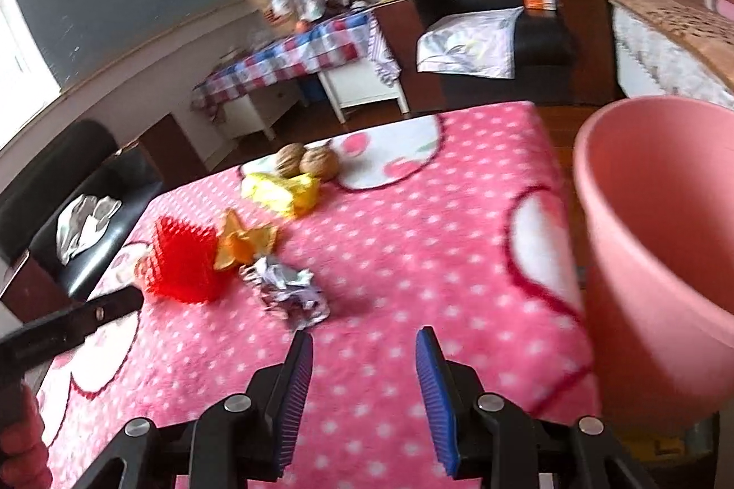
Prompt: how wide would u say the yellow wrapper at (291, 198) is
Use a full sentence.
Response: Side to side, the width of the yellow wrapper at (291, 198) is about 32 mm.

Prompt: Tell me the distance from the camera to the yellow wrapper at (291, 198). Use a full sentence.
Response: The distance between the lens and the yellow wrapper at (291, 198) is 279 mm.

